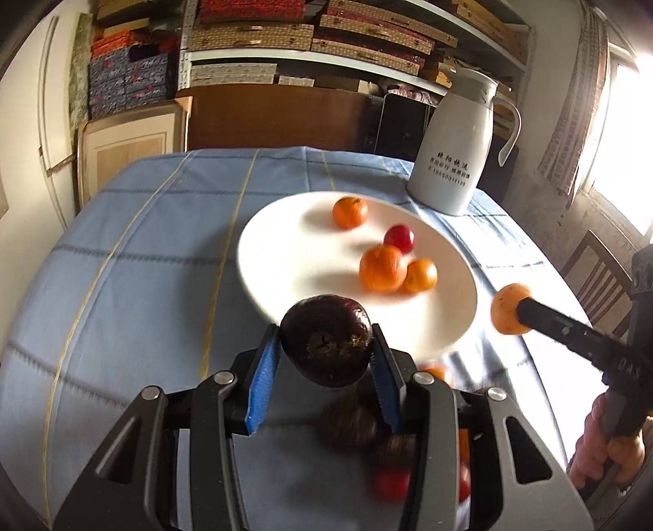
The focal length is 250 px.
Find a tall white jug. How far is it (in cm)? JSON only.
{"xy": [455, 147], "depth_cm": 37.1}
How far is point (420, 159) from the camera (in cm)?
43.6
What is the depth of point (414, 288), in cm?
24.0
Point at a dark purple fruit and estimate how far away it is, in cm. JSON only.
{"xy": [327, 341], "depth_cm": 10.6}
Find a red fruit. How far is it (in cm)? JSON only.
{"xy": [399, 239], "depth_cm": 28.2}
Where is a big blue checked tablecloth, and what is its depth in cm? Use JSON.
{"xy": [135, 262], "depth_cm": 23.2}
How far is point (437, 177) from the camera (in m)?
0.42
